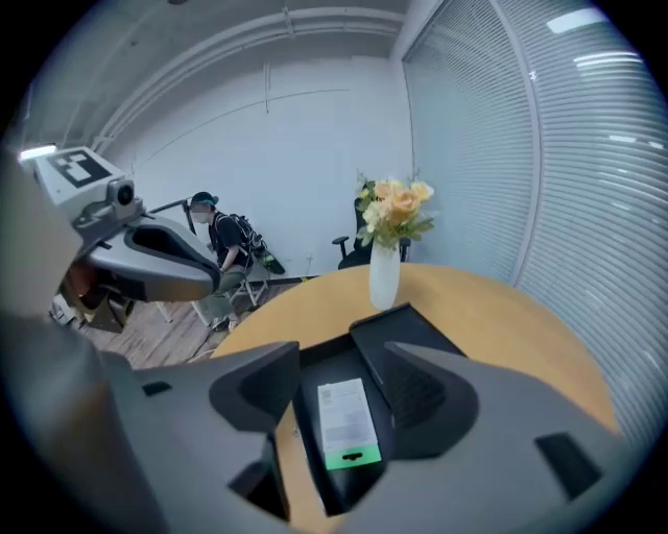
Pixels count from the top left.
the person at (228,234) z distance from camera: 1130 millimeters
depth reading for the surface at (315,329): 366 millimeters
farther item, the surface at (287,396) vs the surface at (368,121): The surface at (368,121)
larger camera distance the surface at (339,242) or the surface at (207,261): The surface at (339,242)
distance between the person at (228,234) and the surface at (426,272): 1397 millimeters
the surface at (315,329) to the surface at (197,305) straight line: 1495 millimeters
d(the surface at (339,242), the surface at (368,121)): 1340 millimeters
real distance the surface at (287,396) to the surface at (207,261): 116 millimeters
